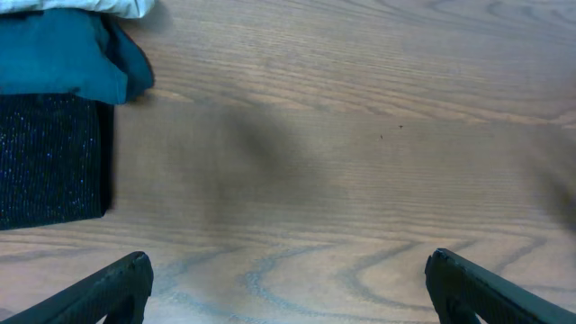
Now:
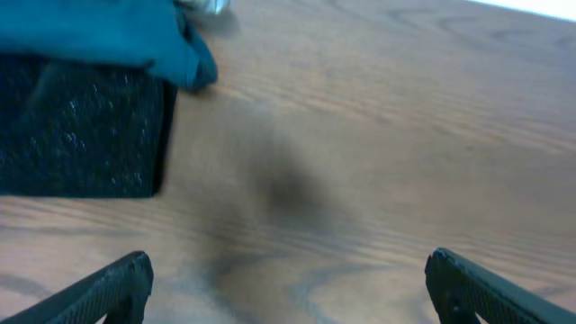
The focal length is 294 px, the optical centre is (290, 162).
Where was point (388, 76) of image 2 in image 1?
[325, 60]
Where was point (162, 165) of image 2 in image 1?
[110, 179]
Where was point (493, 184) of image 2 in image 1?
[420, 159]
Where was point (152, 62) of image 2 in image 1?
[77, 89]
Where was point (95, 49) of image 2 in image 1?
[12, 83]
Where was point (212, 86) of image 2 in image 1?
[150, 91]
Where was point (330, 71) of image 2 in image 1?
[268, 61]
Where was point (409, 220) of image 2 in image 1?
[345, 201]
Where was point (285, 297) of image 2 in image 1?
[239, 285]
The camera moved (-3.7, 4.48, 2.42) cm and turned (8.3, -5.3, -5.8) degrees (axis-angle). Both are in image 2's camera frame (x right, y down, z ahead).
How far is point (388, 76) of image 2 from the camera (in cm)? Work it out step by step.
In image 1: (325, 60)
Lens distortion: small
Corrected for the turn = (325, 60) rotated by (-8.3, 5.3, 5.8) degrees = (359, 110)
Shift in y = 110 - 76 = 34 px
Pixels from centre = 110 - 162 = -52 px
Depth = (focal length · move down - pixels from centre · move ahead) / shift = (294 · 4.48 - (-52) · 2.42) / 34 = (1317.12 - (-125.84)) / 34 = 1442.96 / 34 = 42.4 cm
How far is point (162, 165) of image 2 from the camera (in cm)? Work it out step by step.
In image 1: (110, 179)
Lens distortion: small
Corrected for the turn = (110, 179) rotated by (-8.3, 5.3, 5.8) degrees = (140, 204)
Shift in y = 204 - 165 = 39 px
Pixels from centre = 204 - 162 = 42 px
Depth = (focal length · move down - pixels from centre · move ahead) / shift = (294 · 4.48 - 42 · 2.42) / 39 = (1317.12 - 101.64) / 39 = 1215.48 / 39 = 31.2 cm
